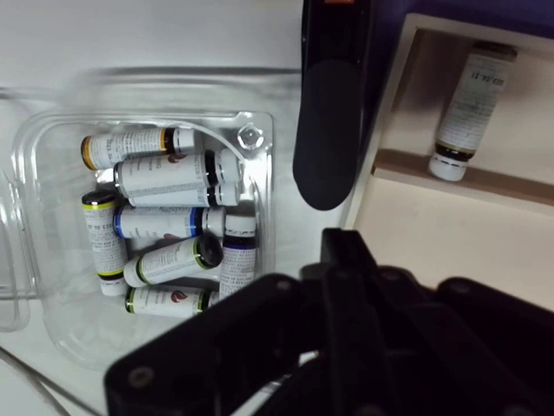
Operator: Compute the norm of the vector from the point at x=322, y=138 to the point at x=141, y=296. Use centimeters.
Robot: Best guess: 18.7cm.
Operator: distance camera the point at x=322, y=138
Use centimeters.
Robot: 23.0cm from the camera.
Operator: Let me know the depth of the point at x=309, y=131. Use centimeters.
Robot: Close to 22.9cm.
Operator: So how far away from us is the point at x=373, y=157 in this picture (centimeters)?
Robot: It's 25.6cm away.
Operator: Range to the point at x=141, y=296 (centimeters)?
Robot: I'd estimate 31.8cm.
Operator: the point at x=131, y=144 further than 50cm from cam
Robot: Nope.
